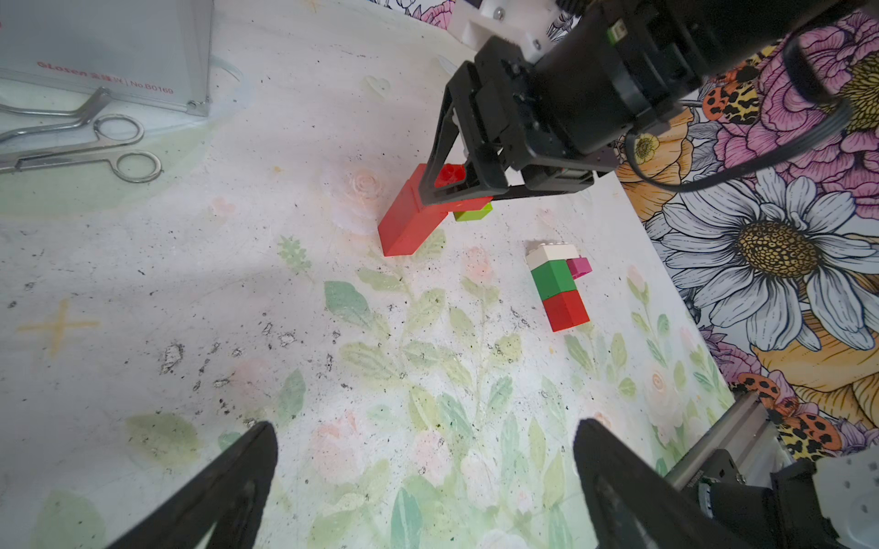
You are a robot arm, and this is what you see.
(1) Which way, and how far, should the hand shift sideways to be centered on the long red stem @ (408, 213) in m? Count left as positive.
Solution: +0.018
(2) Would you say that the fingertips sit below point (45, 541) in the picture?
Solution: no
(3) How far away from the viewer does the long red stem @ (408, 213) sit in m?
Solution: 0.262
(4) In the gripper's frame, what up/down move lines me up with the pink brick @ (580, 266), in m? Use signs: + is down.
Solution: +0.096
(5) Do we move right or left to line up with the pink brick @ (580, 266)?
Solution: right
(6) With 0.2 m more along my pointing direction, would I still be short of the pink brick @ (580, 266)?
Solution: yes
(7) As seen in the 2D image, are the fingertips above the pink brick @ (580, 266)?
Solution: no
